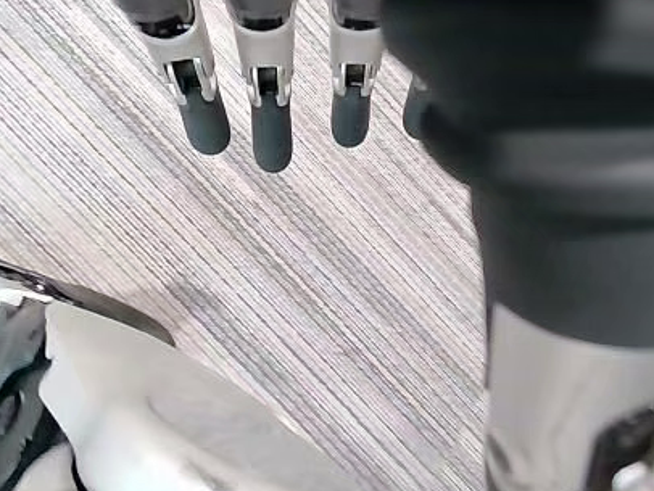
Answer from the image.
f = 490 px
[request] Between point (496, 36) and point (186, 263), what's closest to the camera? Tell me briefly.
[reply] Point (496, 36), it seems.
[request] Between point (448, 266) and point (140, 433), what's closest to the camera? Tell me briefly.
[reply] Point (140, 433), it seems.
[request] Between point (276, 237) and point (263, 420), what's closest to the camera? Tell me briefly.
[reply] Point (263, 420), it seems.
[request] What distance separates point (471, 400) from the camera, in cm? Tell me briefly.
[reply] Around 51.4 centimetres.
